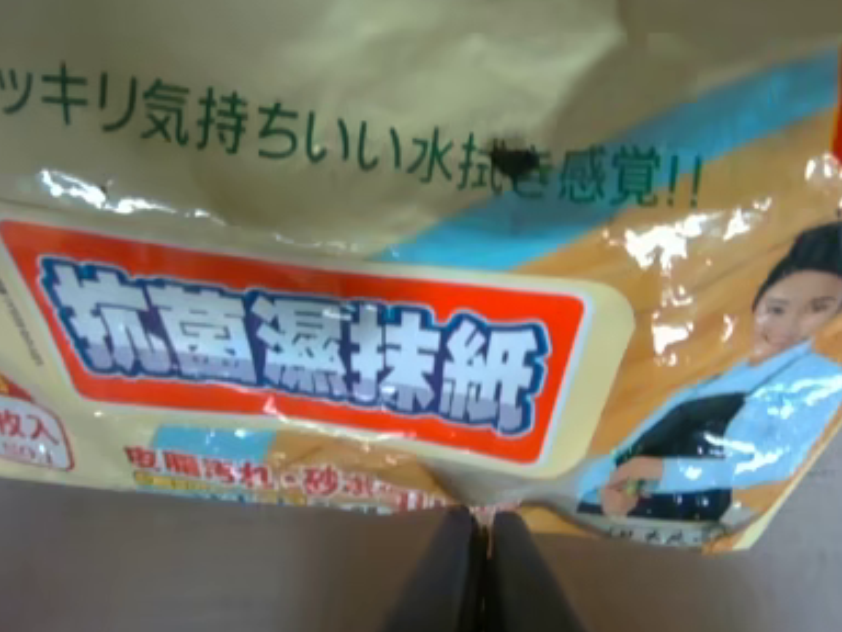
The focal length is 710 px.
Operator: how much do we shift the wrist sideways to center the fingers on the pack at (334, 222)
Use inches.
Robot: About 0.8 inches left, I think.
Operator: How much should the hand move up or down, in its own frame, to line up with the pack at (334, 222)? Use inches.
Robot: Go 1.5 inches up.
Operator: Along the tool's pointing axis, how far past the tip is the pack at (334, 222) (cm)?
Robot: Something like 1.8 centimetres.
